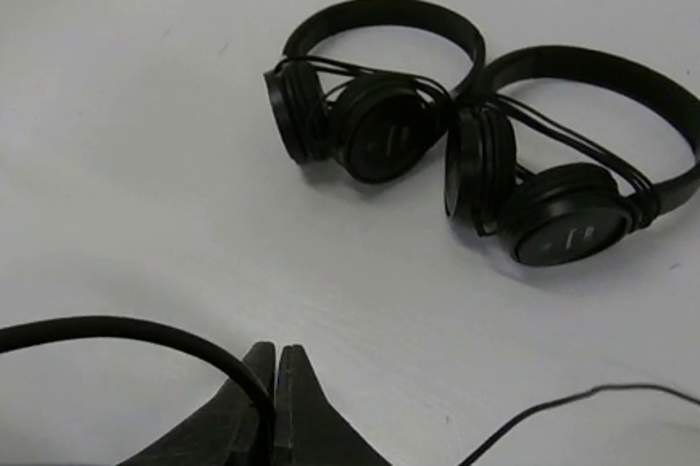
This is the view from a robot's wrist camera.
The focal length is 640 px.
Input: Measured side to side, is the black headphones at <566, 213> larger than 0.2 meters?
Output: no
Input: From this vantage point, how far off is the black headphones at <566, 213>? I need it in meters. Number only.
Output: 0.33
